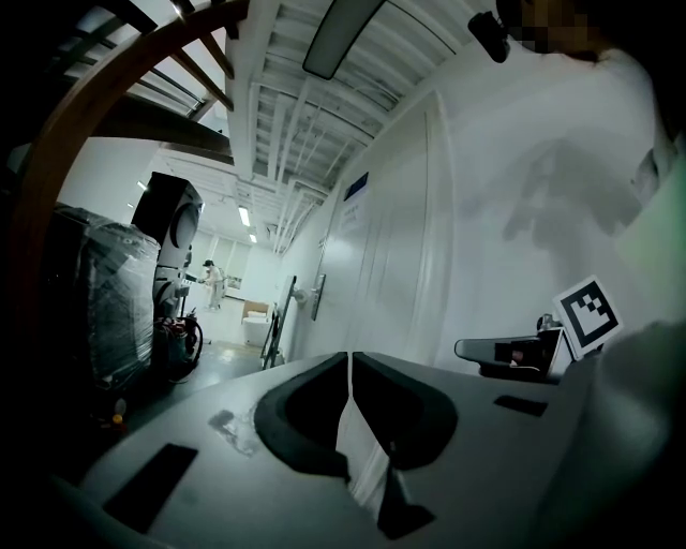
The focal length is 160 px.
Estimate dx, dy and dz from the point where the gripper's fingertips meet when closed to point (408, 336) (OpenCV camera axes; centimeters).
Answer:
(17.0, 12.4, 32.0)

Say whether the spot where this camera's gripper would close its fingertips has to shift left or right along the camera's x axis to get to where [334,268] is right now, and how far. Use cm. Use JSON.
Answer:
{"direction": "left", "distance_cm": 8.0}

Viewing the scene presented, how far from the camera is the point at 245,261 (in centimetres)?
532.3

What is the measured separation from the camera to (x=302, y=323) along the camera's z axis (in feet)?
4.674

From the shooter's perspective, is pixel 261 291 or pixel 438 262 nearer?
pixel 438 262

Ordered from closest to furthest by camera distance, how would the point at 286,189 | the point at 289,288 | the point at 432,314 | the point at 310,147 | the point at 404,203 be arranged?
the point at 432,314 < the point at 404,203 < the point at 289,288 < the point at 310,147 < the point at 286,189

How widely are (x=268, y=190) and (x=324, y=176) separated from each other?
36.72 inches

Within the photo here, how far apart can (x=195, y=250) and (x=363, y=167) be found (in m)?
6.504

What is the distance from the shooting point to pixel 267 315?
11.614 feet

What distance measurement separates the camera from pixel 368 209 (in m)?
0.843

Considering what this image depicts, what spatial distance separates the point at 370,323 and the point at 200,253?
6.732m

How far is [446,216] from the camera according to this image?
1.364ft

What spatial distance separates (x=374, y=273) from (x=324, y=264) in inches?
24.85

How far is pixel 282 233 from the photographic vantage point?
3.988 metres

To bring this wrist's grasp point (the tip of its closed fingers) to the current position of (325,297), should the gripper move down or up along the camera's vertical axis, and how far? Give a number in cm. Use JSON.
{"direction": "down", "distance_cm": 9.8}

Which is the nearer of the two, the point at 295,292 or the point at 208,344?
the point at 295,292

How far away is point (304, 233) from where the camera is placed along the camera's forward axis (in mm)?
2726

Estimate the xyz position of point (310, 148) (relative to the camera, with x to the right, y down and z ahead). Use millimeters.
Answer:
(-418, -1456, 1584)

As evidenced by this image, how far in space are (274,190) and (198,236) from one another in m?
4.911

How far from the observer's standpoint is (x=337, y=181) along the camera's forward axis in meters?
1.825

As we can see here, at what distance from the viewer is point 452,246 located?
1.249 ft

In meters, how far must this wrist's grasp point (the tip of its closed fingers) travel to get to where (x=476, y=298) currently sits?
0.337

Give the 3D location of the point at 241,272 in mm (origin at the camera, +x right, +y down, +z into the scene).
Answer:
(-3750, -37, 5233)

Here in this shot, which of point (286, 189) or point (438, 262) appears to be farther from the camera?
point (286, 189)

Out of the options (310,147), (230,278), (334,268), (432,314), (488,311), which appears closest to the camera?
(488,311)

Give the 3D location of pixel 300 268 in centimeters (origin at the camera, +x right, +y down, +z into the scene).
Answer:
(-62.1, -7.2, 215.4)

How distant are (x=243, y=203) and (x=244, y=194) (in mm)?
267
